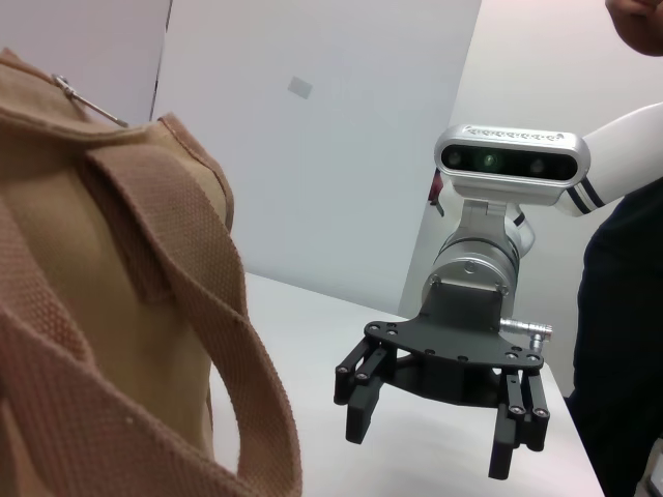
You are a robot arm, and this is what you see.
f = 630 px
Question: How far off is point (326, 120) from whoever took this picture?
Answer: 89.4 centimeters

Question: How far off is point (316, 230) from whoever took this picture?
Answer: 92.7 centimeters

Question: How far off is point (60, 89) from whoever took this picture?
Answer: 25.5 centimeters

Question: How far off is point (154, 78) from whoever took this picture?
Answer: 91.8 centimeters

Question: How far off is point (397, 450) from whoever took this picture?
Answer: 49.8 centimeters

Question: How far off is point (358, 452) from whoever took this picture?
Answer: 47.8 centimeters

